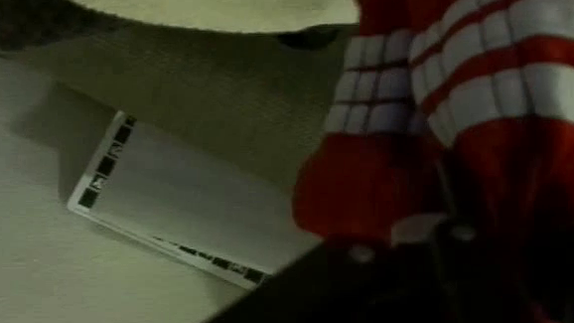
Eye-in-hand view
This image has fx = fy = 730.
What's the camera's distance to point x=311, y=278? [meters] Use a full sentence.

Point x=311, y=278 lies at roughly 0.114 meters from the camera.

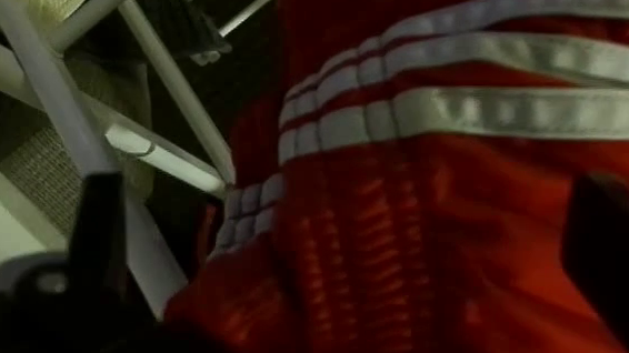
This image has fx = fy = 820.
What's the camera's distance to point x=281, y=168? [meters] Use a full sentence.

Point x=281, y=168 lies at roughly 0.202 meters from the camera.

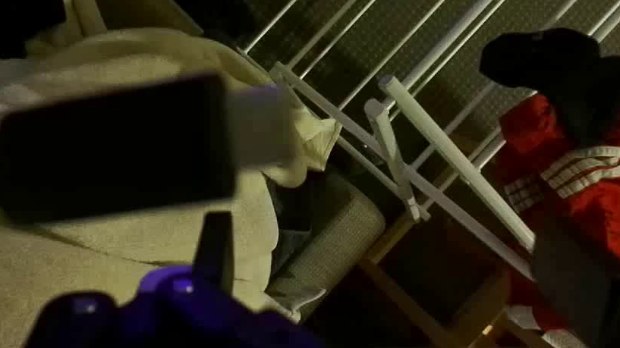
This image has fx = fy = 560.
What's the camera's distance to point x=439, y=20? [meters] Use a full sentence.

Point x=439, y=20 lies at roughly 1.569 meters from the camera.

